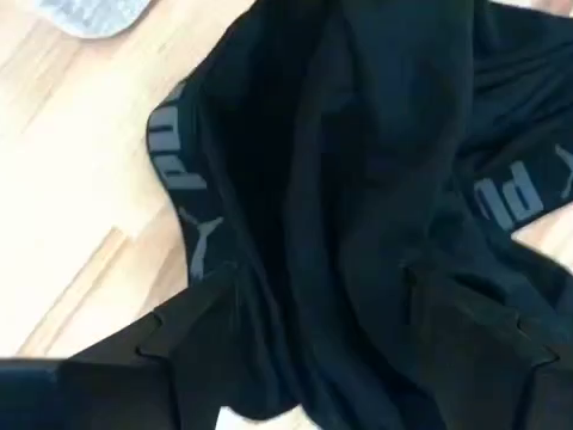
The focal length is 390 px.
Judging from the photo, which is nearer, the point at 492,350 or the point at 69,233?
the point at 492,350

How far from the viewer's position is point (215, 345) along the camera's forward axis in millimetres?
83

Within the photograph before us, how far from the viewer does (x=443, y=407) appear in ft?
0.274

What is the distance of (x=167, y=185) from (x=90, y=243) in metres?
0.043

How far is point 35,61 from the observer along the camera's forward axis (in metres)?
0.155

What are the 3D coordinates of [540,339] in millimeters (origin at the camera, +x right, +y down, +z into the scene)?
(42, 21, 63)

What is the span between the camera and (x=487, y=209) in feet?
0.558

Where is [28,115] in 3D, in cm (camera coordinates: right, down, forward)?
(-10.5, -4.1, 15.6)

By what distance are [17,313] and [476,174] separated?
0.206 metres

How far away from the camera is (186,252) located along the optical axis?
0.159 m

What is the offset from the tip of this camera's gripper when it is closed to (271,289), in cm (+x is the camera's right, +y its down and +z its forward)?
(-1.5, 0.8, 3.5)

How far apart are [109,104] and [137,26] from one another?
1.33 inches

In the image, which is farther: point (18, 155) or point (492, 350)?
point (18, 155)

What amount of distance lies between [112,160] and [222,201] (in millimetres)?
54

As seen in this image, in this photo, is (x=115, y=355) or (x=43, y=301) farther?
(x=43, y=301)

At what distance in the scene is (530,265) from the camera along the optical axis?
168 millimetres

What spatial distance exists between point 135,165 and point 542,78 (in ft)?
0.579

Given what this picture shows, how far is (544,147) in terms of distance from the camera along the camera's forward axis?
0.168m

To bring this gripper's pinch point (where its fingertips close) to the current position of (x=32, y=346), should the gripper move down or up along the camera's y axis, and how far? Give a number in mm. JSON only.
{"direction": "down", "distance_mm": 36}

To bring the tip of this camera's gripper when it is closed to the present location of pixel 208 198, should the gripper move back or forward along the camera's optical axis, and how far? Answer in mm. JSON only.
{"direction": "forward", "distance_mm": 38}

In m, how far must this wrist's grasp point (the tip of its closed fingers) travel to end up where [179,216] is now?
0.074

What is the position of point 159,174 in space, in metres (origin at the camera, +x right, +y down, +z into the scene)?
(-0.051, -0.016, 0.156)

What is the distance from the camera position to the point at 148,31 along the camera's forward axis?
158 millimetres

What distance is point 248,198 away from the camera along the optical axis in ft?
0.468
